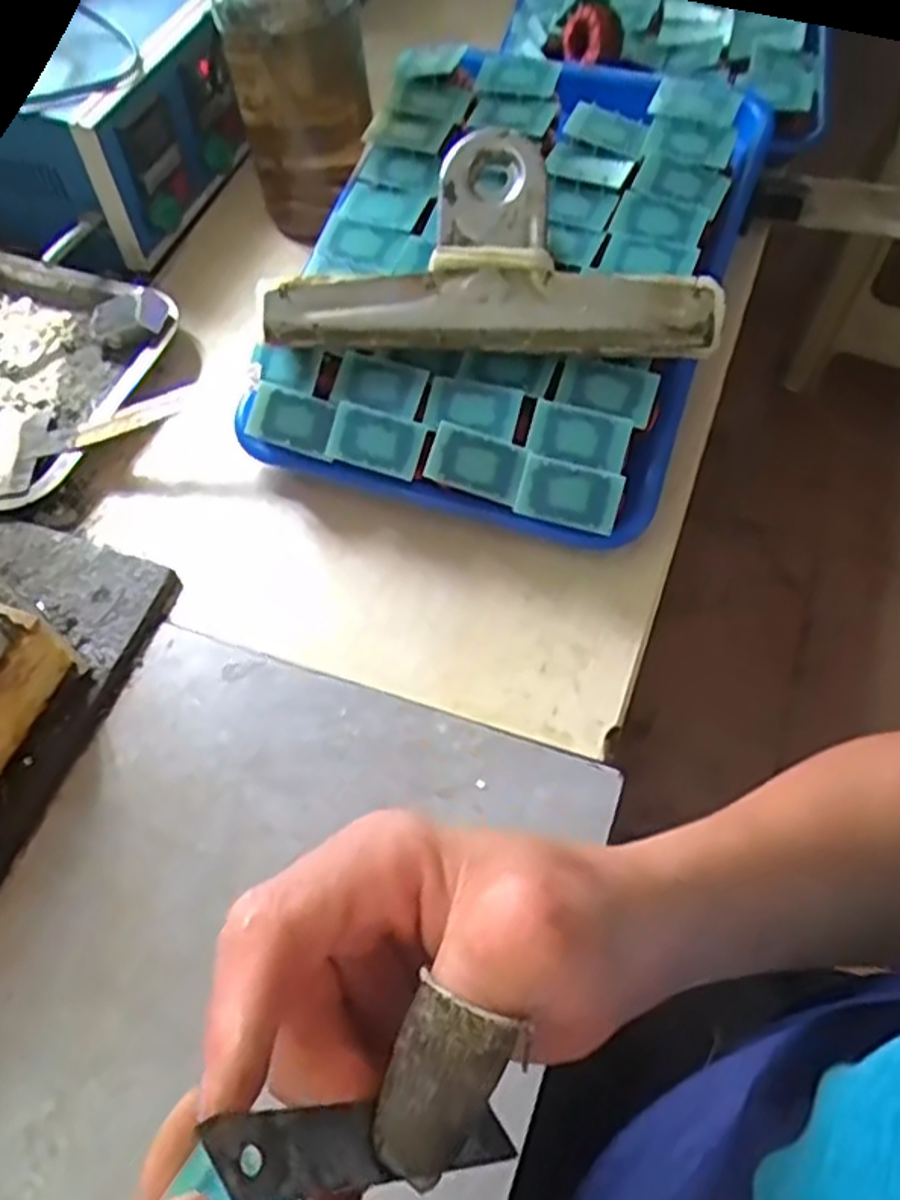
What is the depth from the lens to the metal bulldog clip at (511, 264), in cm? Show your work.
Edge pixels: (261, 287), (723, 301)
Actual size across the line of sight ≈ 23.1 cm
Size in the image = √((723 - 261)² + (301 - 287)²) = 462 px
Focal length ≈ 890 px
Distance from the camera = focal length × actual size / size in the image = 890 × 23.1 / 462 = 44.5 cm
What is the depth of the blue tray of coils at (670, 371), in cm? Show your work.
Edge pixels: (567, 65), (428, 507)
Actual size across the line of sight ≈ 26.4 cm
Size in the image = √((567 - 428)² + (507 - 65)²) = 463 px
Distance from the camera = focal length × actual size / size in the image = 890 × 26.4 / 463 = 50.7 cm
